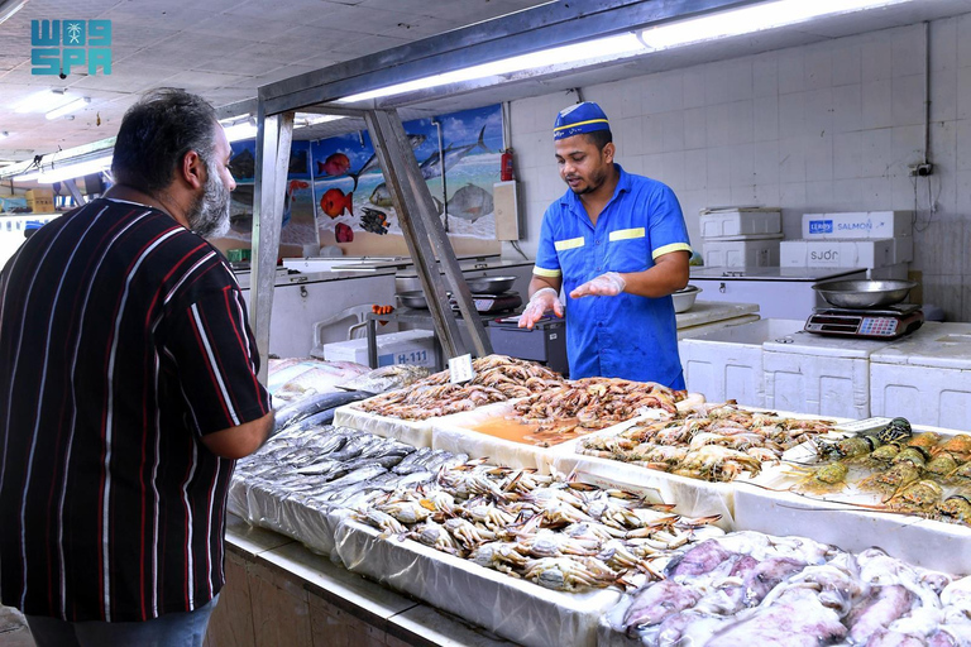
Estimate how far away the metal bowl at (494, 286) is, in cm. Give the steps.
Edges: (466, 284), (514, 282)
True size ≈ 35.0 cm
Size in the image = sqrt((514 - 466)^2 + (284 - 282)^2) = 48 px
Focal length ≈ 780 px
Depth = focal length * true size / size in the image = 780 * 35.0 / 48 = 568.8 cm
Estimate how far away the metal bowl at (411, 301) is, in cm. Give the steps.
Edges: (397, 300), (426, 300)
True size ≈ 22.0 cm
Size in the image = 426 - 397 = 29 px
Depth = focal length * true size / size in the image = 780 * 22.0 / 29 = 591.7 cm
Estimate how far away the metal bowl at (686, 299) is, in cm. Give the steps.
Edges: (672, 294), (698, 294)
True size ≈ 18.1 cm
Size in the image = 698 - 672 = 26 px
Depth = focal length * true size / size in the image = 780 * 18.1 / 26 = 543.0 cm
